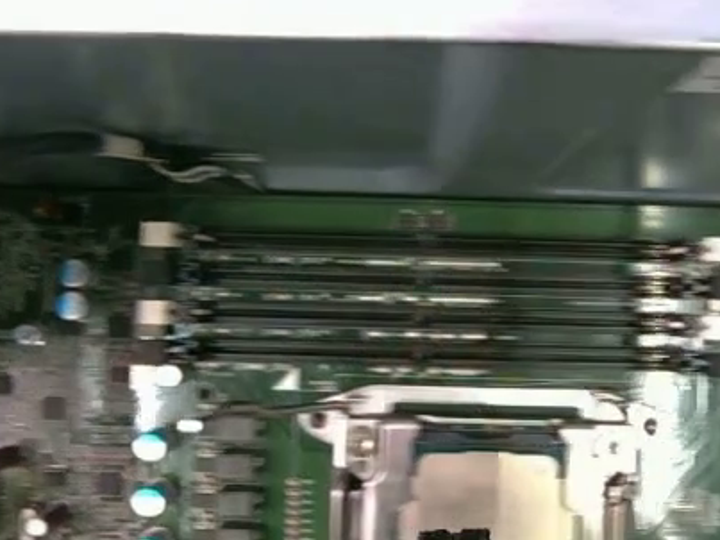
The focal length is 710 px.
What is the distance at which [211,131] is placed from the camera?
152 millimetres

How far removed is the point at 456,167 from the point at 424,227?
0.037m

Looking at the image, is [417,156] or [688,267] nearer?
[417,156]

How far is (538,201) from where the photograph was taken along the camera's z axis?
0.659 feet

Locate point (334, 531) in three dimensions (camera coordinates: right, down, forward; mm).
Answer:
(-7, 74, 198)

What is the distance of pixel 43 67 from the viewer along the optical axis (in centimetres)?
10.9

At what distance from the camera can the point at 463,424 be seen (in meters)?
0.196

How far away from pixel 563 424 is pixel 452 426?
3.1 centimetres

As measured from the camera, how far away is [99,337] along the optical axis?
208mm

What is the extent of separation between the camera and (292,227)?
205mm

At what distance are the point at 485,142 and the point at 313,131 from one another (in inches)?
1.38

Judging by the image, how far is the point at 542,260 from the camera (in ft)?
0.655

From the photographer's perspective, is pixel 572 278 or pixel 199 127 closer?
pixel 199 127

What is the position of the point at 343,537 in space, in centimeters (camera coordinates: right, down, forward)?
(-0.4, 7.5, 19.7)

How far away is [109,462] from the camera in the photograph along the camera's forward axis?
206mm

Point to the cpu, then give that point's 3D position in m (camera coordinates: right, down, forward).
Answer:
(497, 492), at (0.038, 0.061, 0.192)

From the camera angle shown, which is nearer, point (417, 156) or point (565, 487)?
point (417, 156)

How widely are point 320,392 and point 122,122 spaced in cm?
9.4
